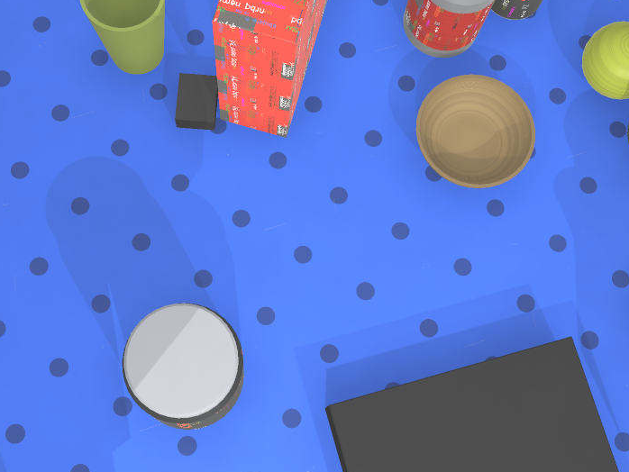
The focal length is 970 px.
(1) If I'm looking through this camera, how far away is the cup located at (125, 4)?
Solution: 0.805 m
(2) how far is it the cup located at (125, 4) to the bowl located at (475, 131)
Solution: 0.314 m
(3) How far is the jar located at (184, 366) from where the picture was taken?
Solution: 0.668 m
